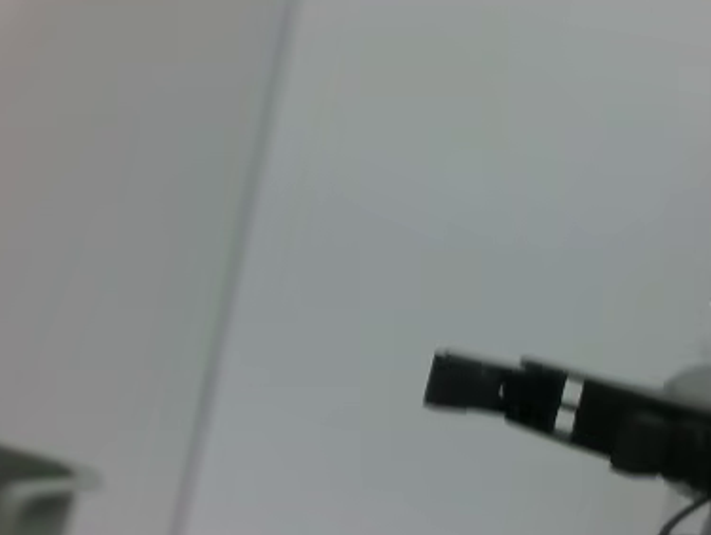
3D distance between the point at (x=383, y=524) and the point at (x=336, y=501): 0.044m
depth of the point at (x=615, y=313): 0.892m
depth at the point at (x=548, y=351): 0.903m
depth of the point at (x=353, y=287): 0.952m
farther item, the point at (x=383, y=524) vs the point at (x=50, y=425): the point at (x=383, y=524)
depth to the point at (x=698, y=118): 0.892m
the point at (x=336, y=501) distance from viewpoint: 0.937m
